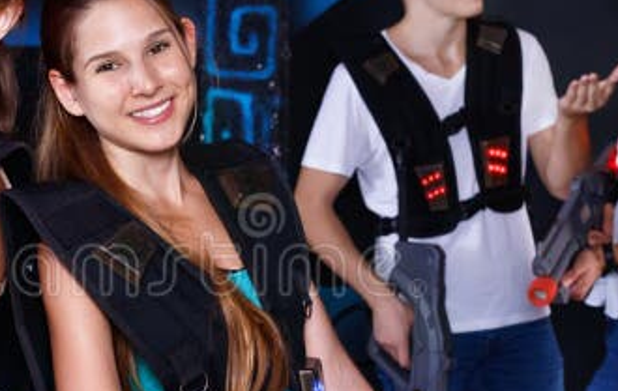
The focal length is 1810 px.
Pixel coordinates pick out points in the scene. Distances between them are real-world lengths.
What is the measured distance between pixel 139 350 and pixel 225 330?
0.12 metres

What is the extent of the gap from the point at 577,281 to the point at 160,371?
2.22 metres

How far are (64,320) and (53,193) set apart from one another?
0.52 ft

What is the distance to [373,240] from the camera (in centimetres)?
459

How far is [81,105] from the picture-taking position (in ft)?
7.61

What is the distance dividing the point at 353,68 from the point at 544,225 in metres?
0.71

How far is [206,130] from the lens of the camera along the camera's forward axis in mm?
4111

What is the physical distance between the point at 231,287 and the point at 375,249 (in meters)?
2.16

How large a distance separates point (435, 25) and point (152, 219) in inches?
86.5

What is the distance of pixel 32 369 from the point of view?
86.7 inches

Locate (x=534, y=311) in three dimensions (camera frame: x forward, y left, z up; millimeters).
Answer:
(4365, -533, -276)

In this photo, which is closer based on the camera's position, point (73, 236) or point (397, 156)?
point (73, 236)

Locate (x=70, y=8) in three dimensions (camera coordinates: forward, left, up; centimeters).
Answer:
(230, 30, 24)

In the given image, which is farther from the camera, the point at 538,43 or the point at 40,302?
the point at 538,43

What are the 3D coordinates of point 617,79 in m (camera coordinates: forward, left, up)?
(4.45, -0.74, 0.28)

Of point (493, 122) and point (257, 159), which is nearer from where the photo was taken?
point (257, 159)

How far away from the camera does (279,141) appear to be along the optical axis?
4.09 meters

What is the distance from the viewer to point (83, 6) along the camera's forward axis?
7.54 feet

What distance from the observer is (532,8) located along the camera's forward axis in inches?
182

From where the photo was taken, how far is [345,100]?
4.34 metres

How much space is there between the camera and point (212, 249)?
2.36 metres
